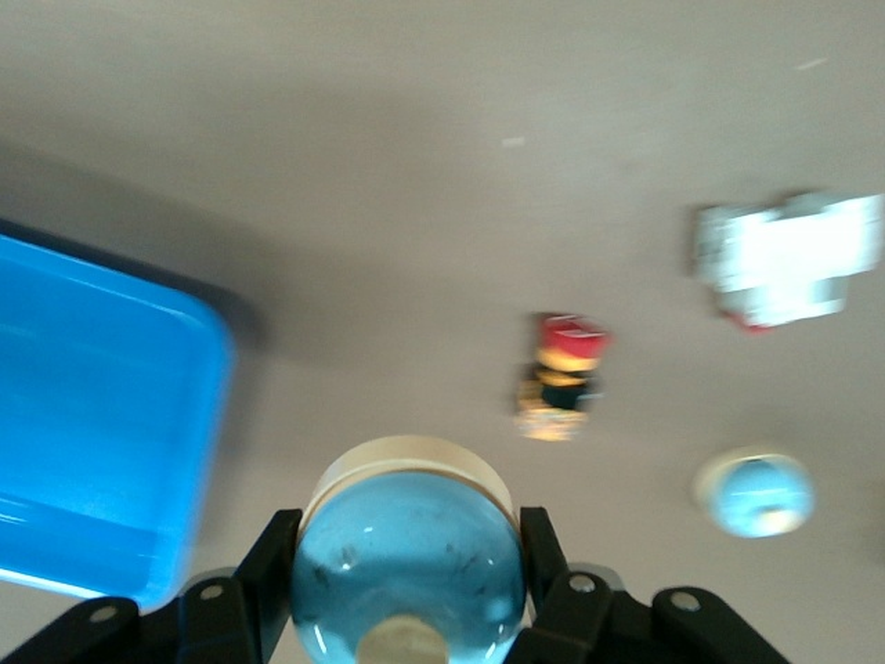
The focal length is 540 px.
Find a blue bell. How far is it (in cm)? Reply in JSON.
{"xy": [410, 559], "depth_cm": 11.6}
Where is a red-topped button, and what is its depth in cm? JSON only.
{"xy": [559, 375], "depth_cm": 33.2}
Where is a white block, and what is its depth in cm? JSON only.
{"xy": [788, 256], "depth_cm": 29.6}
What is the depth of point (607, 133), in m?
0.305
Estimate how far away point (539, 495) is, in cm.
39.6
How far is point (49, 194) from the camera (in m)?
0.318
